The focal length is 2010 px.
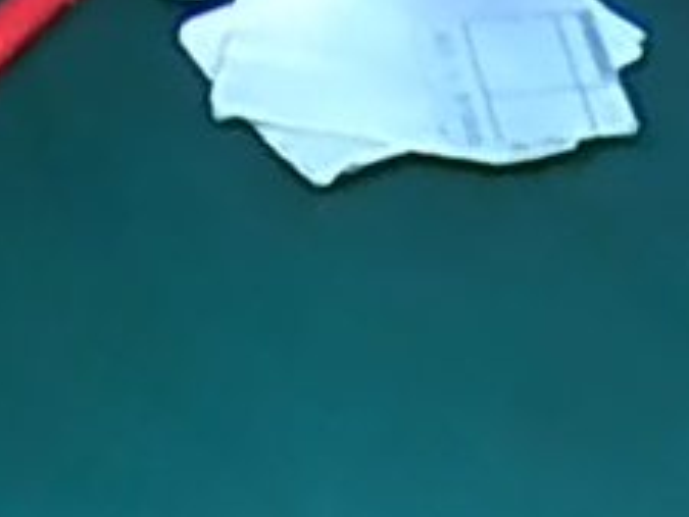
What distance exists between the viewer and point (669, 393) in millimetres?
368

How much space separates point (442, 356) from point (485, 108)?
0.179 feet

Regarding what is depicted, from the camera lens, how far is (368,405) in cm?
35.7

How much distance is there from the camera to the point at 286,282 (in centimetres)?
37.0

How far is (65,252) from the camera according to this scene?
36.9cm

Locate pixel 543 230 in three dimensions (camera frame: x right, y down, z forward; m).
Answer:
(0.037, -0.005, 0.384)

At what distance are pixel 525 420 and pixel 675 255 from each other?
4.9 cm

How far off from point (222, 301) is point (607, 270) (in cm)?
7.2

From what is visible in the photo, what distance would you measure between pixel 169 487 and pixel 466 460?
52 millimetres

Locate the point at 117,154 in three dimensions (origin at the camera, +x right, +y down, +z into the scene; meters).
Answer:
(-0.043, -0.020, 0.381)

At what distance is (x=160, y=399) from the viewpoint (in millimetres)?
354

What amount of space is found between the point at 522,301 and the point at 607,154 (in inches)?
1.50

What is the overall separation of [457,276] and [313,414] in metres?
0.041

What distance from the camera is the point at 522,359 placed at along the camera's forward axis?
368mm

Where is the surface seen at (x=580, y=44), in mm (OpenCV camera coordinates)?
(46, -42, 406)

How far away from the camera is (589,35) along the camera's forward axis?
16.08 inches

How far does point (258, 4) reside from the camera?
15.96 inches

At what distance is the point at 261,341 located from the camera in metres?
0.363
